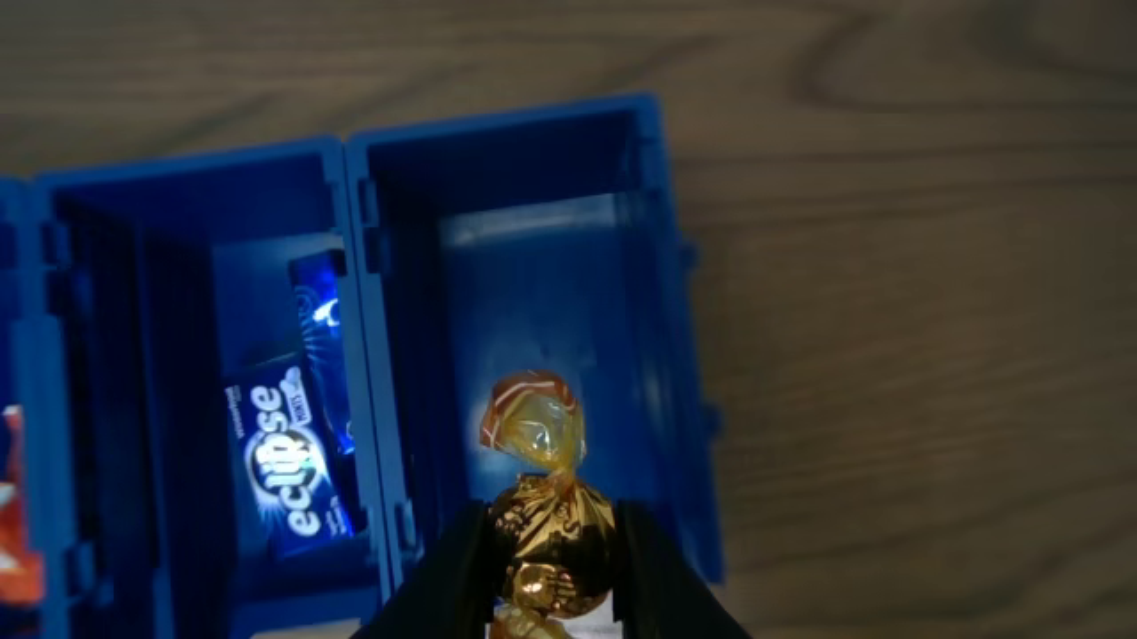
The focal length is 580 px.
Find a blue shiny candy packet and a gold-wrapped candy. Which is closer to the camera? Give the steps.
Blue shiny candy packet: pixel (270, 398), depth ≈ 23.0 cm
Gold-wrapped candy: pixel (551, 515), depth ≈ 8.4 cm
Depths: 8.4 < 23.0
Closer: gold-wrapped candy
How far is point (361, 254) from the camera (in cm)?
18.1
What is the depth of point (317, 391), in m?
0.222
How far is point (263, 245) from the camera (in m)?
0.259
